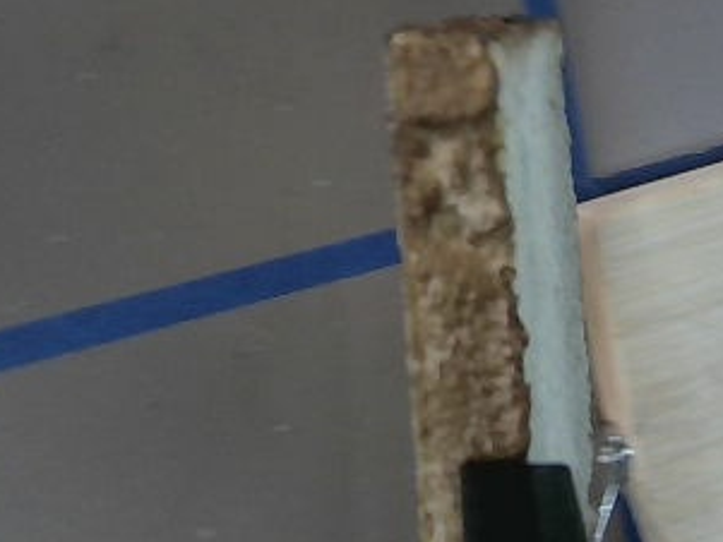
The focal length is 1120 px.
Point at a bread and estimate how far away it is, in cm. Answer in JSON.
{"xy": [479, 111], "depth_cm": 16.2}
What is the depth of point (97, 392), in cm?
29.7
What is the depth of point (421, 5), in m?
0.32
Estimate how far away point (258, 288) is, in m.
0.31
